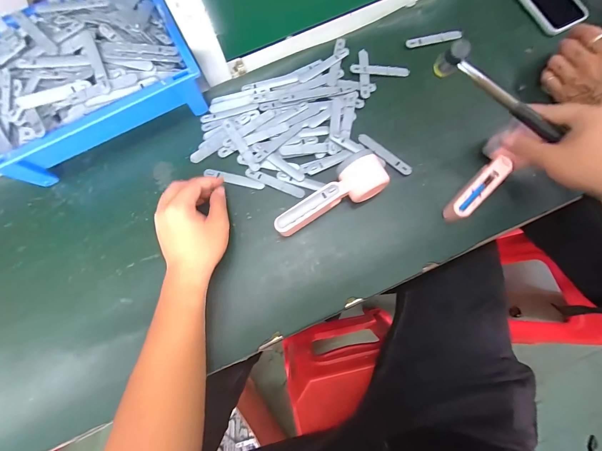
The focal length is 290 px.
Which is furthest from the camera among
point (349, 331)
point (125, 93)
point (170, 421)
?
point (349, 331)

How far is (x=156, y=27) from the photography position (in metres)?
0.405

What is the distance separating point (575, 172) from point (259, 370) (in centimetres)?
104.5

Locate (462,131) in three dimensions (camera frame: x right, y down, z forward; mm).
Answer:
(251, -146, 444)

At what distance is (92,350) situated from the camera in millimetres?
390

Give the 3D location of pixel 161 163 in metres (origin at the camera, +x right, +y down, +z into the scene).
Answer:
(-0.218, -0.097, 0.447)

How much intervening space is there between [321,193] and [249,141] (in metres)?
0.151

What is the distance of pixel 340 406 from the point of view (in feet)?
1.816

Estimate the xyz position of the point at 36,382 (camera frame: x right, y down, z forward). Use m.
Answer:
(-0.362, 0.215, 0.390)

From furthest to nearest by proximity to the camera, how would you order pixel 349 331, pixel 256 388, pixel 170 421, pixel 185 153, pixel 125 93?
pixel 256 388
pixel 349 331
pixel 185 153
pixel 125 93
pixel 170 421

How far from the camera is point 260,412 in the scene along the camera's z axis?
2.906ft

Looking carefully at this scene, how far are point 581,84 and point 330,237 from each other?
1.362ft

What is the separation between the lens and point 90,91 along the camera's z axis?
37.5 cm

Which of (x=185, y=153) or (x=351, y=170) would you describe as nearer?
(x=351, y=170)

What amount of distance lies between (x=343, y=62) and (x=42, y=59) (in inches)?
16.72

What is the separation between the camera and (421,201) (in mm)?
426

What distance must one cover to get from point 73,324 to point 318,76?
1.701ft

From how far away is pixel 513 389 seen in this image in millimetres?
420

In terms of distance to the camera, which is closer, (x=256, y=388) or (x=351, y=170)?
(x=351, y=170)

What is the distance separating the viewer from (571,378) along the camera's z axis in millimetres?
1029

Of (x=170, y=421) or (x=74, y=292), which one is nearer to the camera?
(x=170, y=421)

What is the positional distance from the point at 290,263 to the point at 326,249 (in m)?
0.055

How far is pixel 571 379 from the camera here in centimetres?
103.0
